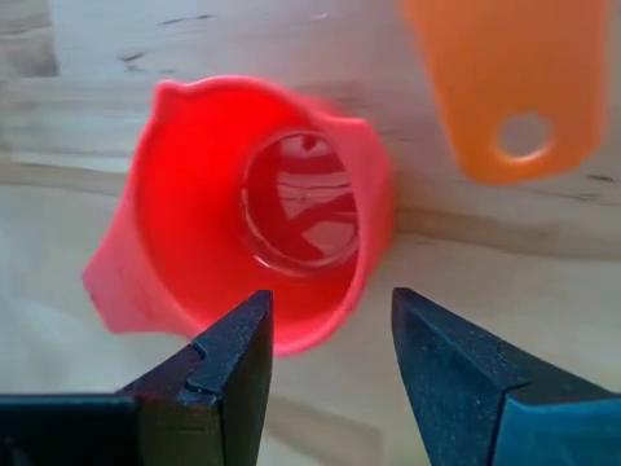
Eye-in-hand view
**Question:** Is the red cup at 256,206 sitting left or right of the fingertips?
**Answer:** left

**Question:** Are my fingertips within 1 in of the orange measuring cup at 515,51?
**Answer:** no

